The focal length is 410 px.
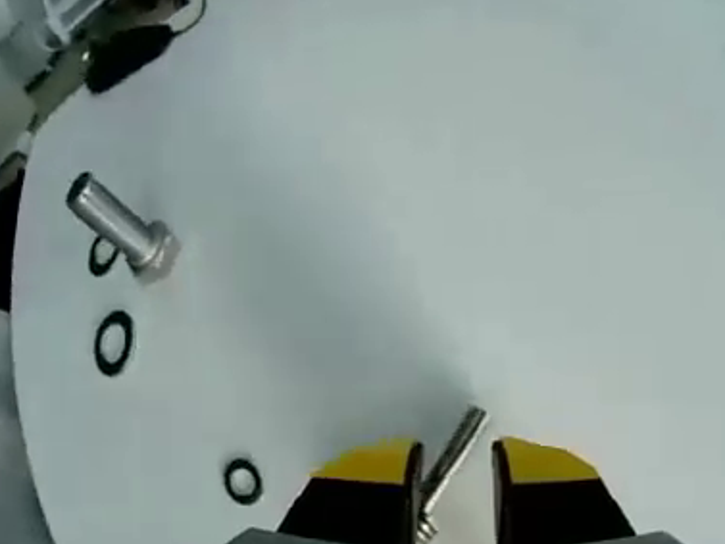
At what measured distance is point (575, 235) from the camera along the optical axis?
5.98 inches

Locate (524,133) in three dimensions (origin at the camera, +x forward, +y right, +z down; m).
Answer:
(0.181, 0.078, -0.069)

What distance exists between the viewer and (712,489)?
0.305 ft

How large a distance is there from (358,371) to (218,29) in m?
0.337

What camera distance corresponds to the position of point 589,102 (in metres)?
0.181

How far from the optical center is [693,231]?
137 millimetres

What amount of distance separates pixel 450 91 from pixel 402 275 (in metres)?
0.113

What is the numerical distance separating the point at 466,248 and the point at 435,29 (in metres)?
0.170

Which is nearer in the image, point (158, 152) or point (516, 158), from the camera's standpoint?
point (516, 158)

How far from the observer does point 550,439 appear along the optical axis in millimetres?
122

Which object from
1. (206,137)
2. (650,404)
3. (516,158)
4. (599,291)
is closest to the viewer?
(650,404)

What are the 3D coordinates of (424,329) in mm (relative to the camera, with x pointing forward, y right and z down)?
(152, 23, 22)

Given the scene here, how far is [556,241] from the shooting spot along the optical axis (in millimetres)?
153

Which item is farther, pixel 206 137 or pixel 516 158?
pixel 206 137

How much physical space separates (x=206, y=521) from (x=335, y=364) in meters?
0.092

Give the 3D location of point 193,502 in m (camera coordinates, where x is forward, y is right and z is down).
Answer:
(0.144, -0.078, 0.097)

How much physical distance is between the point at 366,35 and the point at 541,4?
0.133 meters

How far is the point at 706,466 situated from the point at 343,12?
35.9 cm

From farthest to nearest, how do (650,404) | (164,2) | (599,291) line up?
(164,2)
(599,291)
(650,404)

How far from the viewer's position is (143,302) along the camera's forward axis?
0.194m

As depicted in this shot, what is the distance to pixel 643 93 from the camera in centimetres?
17.6

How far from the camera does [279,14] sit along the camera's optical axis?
29.6cm

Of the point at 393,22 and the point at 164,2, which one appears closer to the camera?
the point at 393,22
